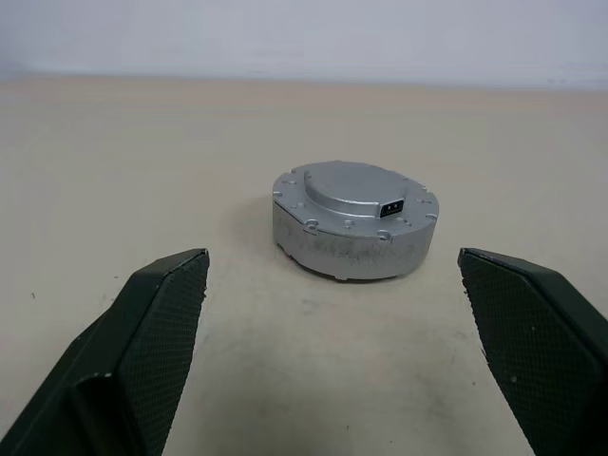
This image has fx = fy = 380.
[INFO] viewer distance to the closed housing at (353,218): 0.178 metres
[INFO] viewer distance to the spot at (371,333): 0.158 metres
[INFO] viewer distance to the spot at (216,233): 0.217 metres
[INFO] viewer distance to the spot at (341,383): 0.137 metres
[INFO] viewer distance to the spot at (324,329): 0.159 metres
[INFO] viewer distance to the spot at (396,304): 0.175 metres
